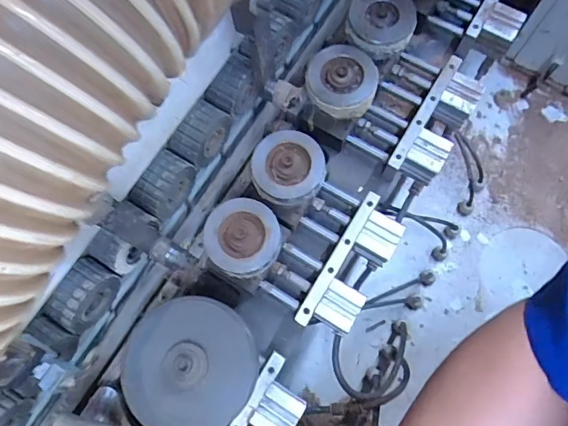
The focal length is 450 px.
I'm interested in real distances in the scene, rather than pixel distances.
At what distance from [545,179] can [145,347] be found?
2.111ft

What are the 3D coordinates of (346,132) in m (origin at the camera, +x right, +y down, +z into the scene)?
(0.074, -0.096, 0.538)

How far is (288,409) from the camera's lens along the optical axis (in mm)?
449

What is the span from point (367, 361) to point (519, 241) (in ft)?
0.962

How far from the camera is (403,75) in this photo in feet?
1.898

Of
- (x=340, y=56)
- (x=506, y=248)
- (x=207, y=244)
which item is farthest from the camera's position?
(x=506, y=248)

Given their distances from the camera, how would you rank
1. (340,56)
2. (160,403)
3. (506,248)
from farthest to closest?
1. (506,248)
2. (340,56)
3. (160,403)

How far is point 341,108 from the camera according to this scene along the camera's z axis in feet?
1.594

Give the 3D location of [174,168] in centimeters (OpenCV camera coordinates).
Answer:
(-9.9, -4.0, 41.0)

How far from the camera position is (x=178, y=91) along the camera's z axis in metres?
0.374

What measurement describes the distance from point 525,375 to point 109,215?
0.294 meters

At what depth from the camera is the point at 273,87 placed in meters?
0.469

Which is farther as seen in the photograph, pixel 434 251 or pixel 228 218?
pixel 434 251

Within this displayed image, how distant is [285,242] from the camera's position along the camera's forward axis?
0.514 m

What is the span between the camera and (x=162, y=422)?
39.5cm

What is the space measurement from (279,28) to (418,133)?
20.1cm

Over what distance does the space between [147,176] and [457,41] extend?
436 mm

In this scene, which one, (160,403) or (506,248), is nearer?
(160,403)

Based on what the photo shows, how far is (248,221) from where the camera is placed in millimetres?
444

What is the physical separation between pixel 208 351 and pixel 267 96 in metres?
0.262

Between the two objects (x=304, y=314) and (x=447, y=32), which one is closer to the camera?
(x=304, y=314)

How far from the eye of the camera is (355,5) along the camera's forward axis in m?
0.507

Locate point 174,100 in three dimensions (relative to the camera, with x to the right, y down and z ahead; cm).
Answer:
(-9.1, -9.3, 37.3)
